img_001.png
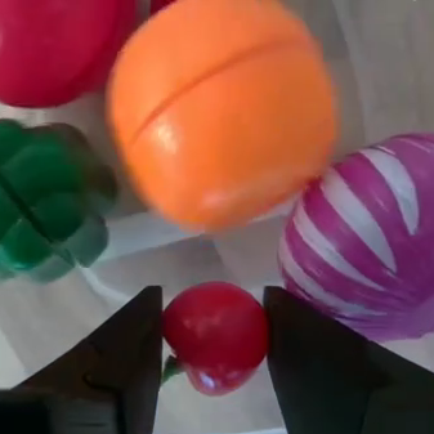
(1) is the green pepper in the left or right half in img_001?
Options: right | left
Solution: left
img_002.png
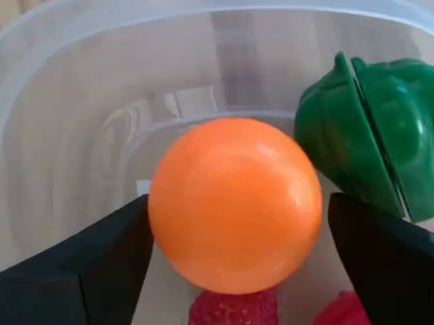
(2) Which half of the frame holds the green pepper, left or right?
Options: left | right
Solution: right
